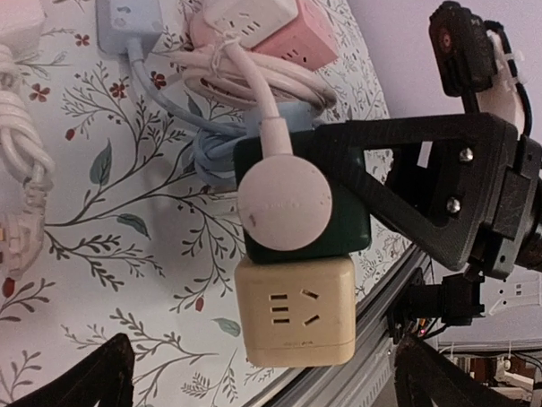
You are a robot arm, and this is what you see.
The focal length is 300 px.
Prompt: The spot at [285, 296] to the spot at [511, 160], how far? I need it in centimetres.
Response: Approx. 11.4 cm

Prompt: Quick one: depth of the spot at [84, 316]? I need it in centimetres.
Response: Approx. 15.1 cm

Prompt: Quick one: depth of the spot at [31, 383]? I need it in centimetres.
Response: Approx. 11.6 cm

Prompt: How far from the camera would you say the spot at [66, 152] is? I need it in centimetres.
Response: Approx. 15.9 cm

